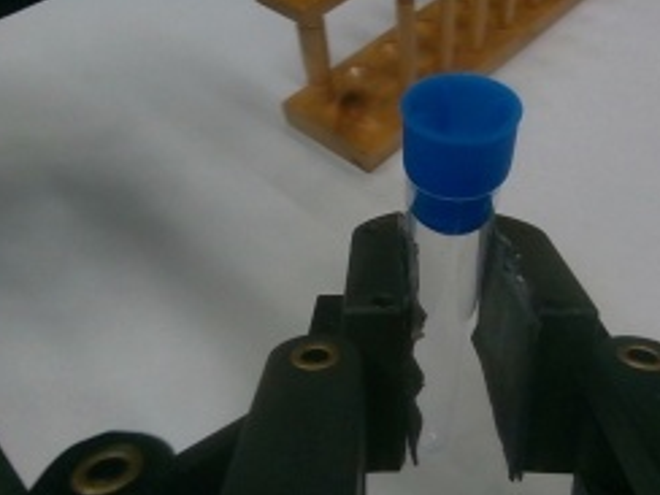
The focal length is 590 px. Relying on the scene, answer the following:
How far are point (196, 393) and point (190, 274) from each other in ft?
0.202

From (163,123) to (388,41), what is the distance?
143 millimetres

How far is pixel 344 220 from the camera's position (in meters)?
0.291

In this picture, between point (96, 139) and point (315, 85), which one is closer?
point (315, 85)

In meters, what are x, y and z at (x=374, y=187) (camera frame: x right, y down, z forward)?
(0.024, -0.031, 0.302)

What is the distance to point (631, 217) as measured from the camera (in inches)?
10.52

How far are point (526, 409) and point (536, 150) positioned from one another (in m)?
0.253

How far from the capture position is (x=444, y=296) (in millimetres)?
87

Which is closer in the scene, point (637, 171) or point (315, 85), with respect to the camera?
point (637, 171)

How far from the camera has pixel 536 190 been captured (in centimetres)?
28.6

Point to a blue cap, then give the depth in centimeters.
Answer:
(458, 201), 7.0 centimeters

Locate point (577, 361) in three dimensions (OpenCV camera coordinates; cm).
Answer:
(3.2, 1.5, 7.3)

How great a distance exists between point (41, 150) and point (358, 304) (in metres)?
0.335

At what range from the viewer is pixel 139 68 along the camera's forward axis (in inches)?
15.64

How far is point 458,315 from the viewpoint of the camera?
9.0 cm

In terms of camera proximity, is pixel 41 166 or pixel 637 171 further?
pixel 41 166

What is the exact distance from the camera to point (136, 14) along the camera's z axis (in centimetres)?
44.2

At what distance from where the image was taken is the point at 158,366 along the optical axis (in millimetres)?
256
